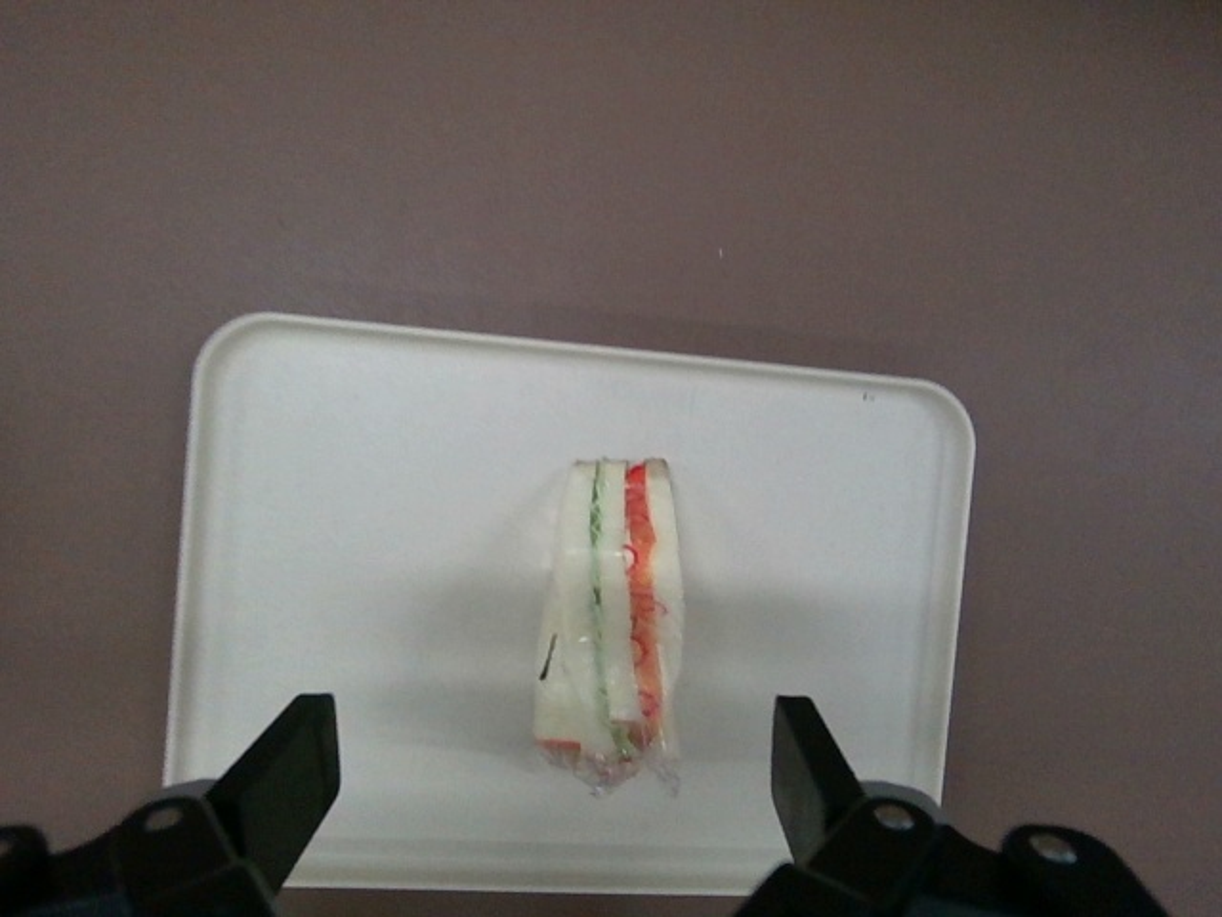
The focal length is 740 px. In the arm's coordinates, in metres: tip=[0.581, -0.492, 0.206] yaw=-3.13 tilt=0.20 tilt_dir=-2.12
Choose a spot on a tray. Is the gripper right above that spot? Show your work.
Tray: pixel (325, 499)
Going straight down, the gripper lands at: (545, 578)
Error right in the picture ≈ -0.103 m
Error up in the picture ≈ 0.039 m
Picture right, in the arm's axes = (cos(yaw), sin(yaw)) = (cos(-3.13), sin(-3.13)) = (-1.000, -0.012)
Picture up, in the arm's axes = (-sin(yaw), cos(yaw)) = (0.012, -1.000)
Move = error right × picture right + error up × picture up = -0.103 × (-1.000, -0.012) + 0.039 × (0.012, -1.000) = (0.103, -0.038) m
Goal = tip + move = (0.581, -0.492) + (0.103, -0.038) = (0.684, -0.530) m
Distance to move = √(0.103² + (-0.038)²) = 0.110 m
Lined up (within 0.02 m)? 0.110 ≥ 0.02, so no
